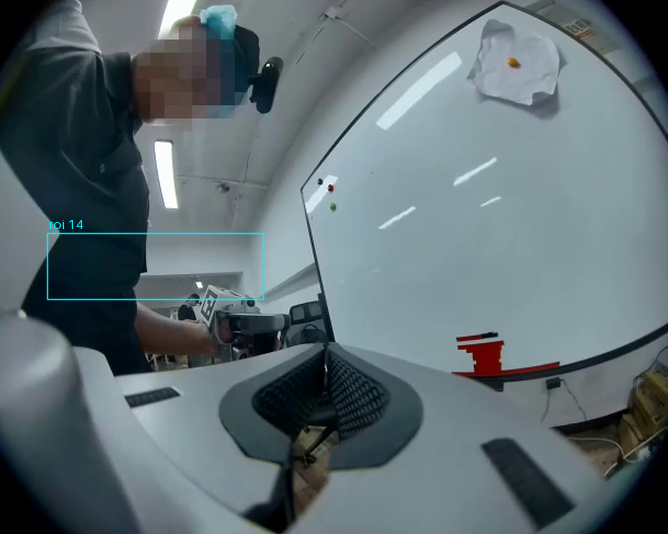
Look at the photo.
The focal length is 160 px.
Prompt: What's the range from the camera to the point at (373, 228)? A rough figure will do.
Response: 20 inches

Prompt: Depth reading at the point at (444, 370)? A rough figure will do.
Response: 13 inches

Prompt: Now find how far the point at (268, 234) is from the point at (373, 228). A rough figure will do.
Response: 90 inches

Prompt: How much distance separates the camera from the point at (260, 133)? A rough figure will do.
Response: 58 inches

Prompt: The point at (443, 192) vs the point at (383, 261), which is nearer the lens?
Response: The point at (443, 192)

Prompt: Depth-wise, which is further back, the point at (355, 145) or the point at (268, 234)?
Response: The point at (268, 234)

